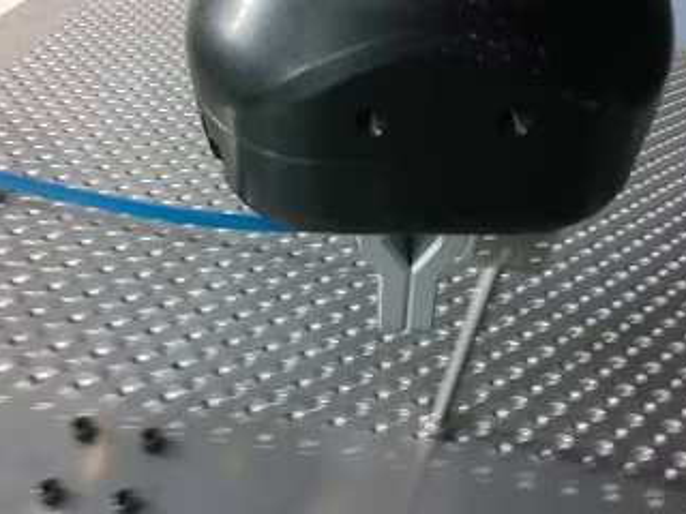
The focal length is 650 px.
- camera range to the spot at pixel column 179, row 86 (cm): 55.7
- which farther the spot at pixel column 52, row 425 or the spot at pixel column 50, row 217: spot at pixel column 50, row 217
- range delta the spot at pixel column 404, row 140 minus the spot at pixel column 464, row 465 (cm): -21.2
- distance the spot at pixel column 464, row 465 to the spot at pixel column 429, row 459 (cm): 1.6
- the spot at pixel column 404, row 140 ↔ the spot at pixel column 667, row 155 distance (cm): 56.7
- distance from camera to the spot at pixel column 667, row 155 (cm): 57.2
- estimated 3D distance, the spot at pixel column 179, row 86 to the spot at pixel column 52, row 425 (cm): 34.7
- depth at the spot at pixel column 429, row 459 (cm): 29.5
